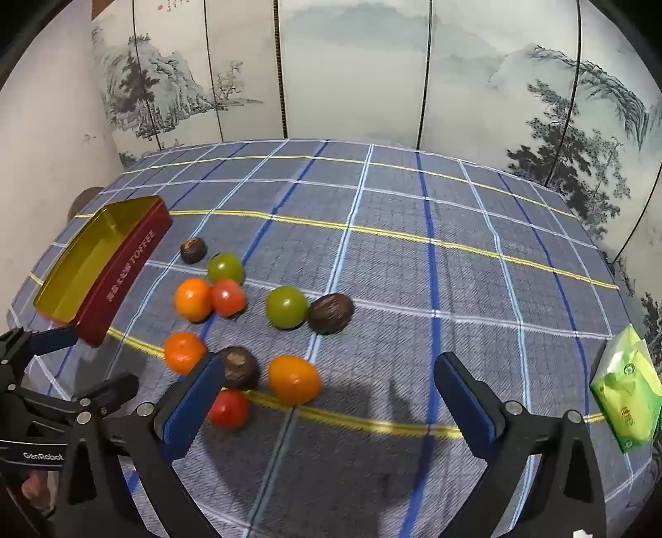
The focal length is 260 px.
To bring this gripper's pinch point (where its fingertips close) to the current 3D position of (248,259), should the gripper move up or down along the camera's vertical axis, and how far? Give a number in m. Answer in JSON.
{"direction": "up", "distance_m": 0.061}

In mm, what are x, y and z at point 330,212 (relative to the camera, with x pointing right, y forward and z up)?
(3, 363, 100)

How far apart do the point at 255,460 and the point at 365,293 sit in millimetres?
189

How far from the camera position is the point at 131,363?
18.6 cm

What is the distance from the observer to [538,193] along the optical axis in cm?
51.9

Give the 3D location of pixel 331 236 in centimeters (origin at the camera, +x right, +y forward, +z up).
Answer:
(0.4, 32.2, 5.6)

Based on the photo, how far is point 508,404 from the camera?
63mm

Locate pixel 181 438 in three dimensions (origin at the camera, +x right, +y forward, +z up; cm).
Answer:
(-4.8, 6.1, -5.1)

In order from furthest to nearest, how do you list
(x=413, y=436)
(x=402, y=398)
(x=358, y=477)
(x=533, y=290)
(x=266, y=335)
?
(x=533, y=290)
(x=266, y=335)
(x=402, y=398)
(x=413, y=436)
(x=358, y=477)

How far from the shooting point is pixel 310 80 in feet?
2.219

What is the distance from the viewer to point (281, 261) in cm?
28.9

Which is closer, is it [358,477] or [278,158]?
[358,477]

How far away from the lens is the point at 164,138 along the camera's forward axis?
1.112 meters

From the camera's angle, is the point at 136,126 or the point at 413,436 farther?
the point at 136,126

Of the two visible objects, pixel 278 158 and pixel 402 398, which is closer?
pixel 402 398

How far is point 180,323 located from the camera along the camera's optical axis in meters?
0.224

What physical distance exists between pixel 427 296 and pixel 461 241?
0.442 feet

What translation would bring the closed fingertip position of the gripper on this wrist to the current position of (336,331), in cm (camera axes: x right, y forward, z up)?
(0.6, 8.6, -0.7)

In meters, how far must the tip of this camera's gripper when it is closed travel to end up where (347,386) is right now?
0.082

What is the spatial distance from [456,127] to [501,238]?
558mm

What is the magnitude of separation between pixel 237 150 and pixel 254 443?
64.7 cm

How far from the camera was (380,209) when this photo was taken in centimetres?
37.5

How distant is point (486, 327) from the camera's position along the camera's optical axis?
23.1 cm

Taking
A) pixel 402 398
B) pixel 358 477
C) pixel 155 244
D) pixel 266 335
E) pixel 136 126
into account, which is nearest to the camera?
pixel 358 477

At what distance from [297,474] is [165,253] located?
30.9 cm

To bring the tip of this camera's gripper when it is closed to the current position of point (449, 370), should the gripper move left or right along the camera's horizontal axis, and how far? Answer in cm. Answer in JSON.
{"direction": "right", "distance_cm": 4.7}

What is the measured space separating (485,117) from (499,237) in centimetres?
57.0
